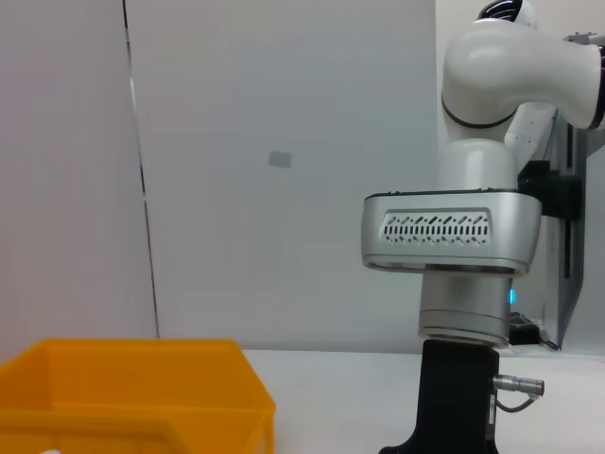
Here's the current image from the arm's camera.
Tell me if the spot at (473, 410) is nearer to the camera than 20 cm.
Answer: No
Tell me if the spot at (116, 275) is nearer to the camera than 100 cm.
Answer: Yes
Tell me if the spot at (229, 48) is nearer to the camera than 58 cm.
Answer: No
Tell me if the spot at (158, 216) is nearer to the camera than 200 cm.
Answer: Yes
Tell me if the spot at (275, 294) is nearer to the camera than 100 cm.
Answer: Yes
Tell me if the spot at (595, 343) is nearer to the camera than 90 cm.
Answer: No
